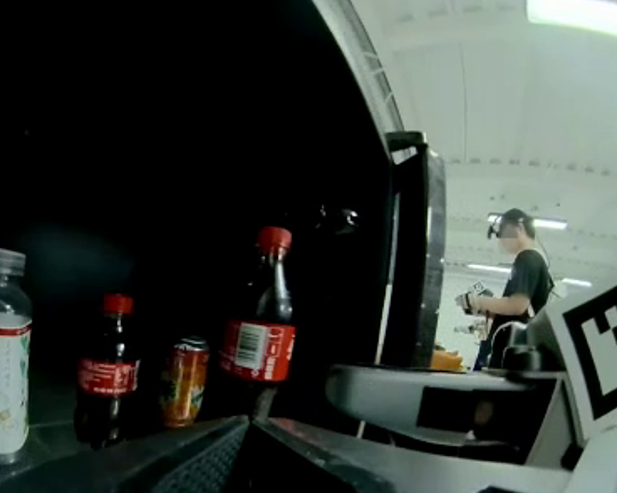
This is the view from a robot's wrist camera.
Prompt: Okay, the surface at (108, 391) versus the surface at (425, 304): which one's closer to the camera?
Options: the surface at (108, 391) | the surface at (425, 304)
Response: the surface at (108, 391)

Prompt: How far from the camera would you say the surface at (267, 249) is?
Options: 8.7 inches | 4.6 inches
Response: 8.7 inches

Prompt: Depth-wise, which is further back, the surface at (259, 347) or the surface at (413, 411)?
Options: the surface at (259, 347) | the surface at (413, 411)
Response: the surface at (259, 347)

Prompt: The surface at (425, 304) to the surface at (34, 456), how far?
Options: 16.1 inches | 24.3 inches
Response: 16.1 inches

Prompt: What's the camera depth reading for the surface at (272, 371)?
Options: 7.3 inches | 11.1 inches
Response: 7.3 inches

